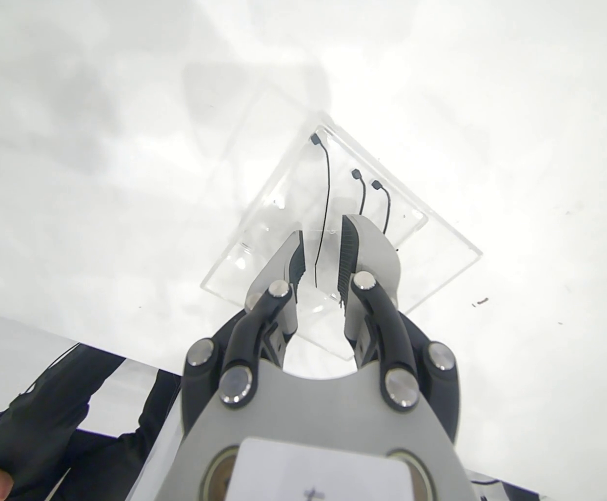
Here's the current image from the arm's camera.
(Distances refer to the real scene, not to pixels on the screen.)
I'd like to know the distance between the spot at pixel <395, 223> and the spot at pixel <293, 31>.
roughly 10.7 centimetres
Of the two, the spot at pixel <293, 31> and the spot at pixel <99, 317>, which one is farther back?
the spot at pixel <99, 317>
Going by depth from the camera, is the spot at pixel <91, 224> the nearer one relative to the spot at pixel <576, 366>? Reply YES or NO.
YES
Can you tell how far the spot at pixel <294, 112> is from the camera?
roughly 10.0 centimetres
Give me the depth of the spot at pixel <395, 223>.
roughly 12.7 centimetres
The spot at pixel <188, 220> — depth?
roughly 13.4 centimetres
